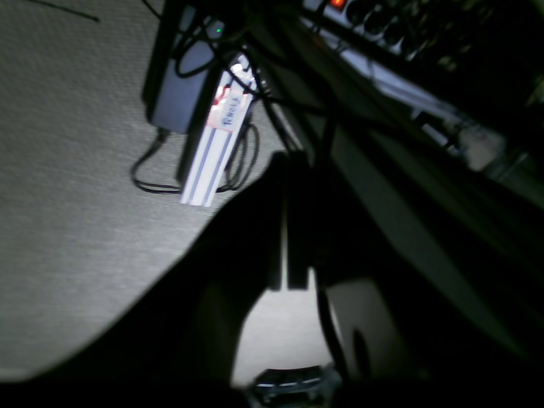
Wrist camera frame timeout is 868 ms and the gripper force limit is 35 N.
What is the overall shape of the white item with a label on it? It is long, narrow and rectangular.
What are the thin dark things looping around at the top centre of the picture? They are black cables.
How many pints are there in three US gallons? There are 24 US pints in three US gallons.
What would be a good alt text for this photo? A dim view from a gripper camera of a grey surface with electronics and tangled black cables near the top.
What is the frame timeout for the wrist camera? The frame timeout is 868 ms.
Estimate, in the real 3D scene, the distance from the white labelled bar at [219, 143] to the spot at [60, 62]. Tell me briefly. It comes to 11 inches.
